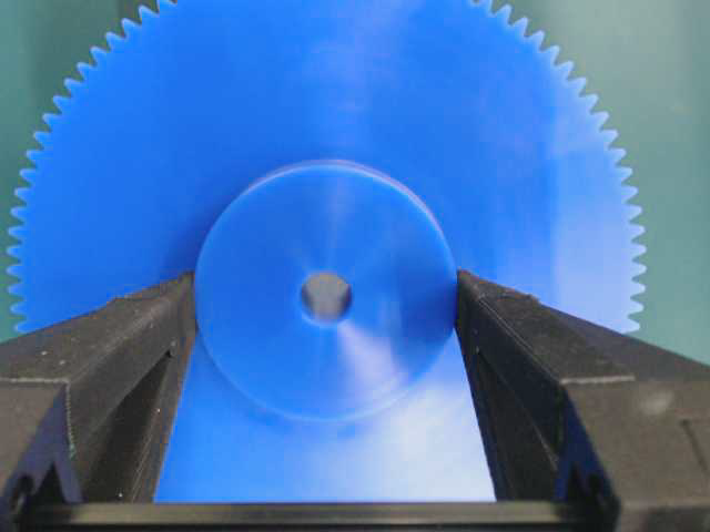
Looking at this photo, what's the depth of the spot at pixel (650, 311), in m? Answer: Estimated at 0.247 meters.
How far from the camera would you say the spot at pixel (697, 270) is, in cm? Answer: Roughly 24.4 centimeters.
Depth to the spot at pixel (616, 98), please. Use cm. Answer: It's about 25.7 centimeters away.
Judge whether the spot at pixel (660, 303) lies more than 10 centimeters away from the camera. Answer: yes
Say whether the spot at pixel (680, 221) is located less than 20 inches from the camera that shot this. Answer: yes
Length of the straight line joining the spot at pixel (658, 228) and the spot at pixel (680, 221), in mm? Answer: About 8 millimeters, straight-line.
